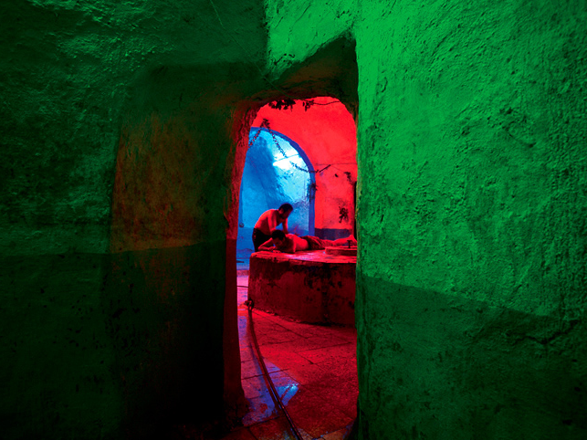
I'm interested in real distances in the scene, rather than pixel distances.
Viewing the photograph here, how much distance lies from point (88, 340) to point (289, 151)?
38.9ft

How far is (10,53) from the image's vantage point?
1.59 m

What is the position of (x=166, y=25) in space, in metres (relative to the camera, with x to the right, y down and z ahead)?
(-0.72, -1.11, 1.86)

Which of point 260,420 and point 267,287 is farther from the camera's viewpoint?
point 267,287

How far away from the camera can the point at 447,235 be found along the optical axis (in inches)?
42.1

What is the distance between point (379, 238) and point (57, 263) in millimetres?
1569

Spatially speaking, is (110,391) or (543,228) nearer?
(543,228)

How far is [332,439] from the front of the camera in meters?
2.15

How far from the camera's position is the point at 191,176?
2.39 meters

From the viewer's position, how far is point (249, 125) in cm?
285

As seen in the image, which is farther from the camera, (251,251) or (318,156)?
(251,251)

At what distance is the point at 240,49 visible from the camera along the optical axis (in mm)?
2029

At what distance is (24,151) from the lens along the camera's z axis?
162 cm

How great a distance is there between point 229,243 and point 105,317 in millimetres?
1095

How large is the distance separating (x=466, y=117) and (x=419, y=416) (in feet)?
3.46

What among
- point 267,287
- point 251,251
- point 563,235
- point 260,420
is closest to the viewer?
point 563,235

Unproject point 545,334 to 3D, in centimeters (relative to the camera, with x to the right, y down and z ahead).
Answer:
(67, 30, 83)

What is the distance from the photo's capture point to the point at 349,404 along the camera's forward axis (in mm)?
2588

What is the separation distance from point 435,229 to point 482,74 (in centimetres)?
51

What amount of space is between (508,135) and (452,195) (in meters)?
0.24

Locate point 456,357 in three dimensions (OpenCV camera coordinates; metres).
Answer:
(0.54, 0.45, 1.04)

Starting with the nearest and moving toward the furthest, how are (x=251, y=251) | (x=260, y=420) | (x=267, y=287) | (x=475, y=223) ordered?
(x=475, y=223) < (x=260, y=420) < (x=267, y=287) < (x=251, y=251)

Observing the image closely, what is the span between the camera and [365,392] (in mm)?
1419
